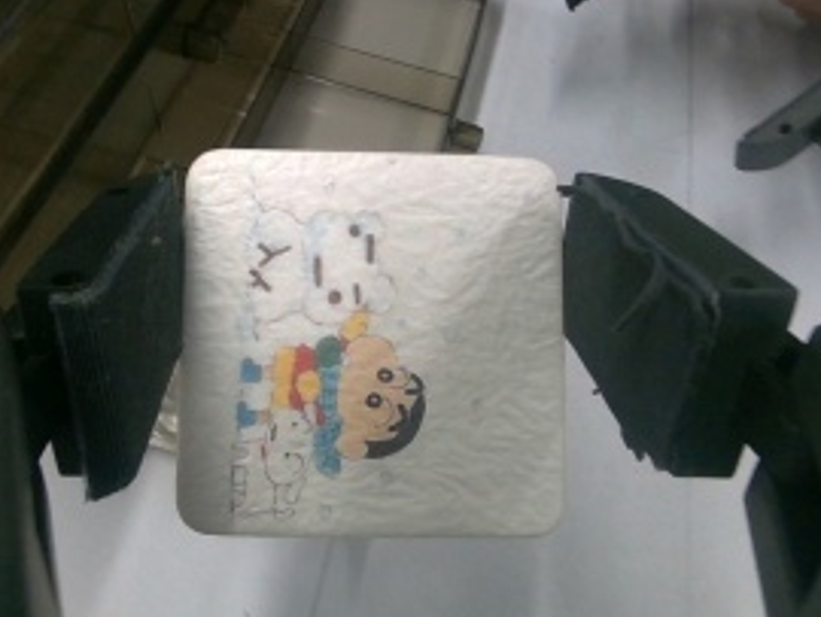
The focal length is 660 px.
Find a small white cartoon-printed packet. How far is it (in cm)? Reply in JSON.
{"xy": [369, 363], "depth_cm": 8.8}
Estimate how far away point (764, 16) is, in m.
0.293
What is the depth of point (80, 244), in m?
0.075
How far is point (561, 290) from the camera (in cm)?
9.1
